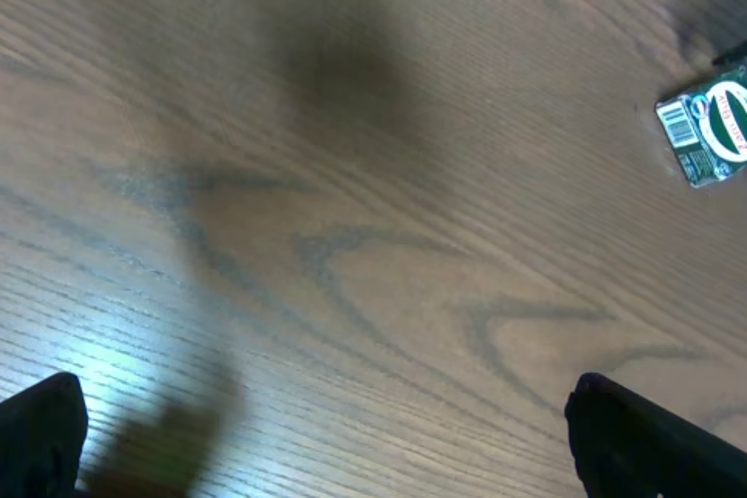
Operator: How much farther forward along the tool axis is the green packet at pixel <715, 126> than the fingertips? (Unit: cm) A rough figure will do. Use a full sentence.
Robot: To be level with the green packet at pixel <715, 126>, the gripper must still advance 26 centimetres.
Operator: Am I to the right of the green packet at pixel <715, 126>, meaning I should slide left? Write 1 for yes and 0 for no.
Robot: 0
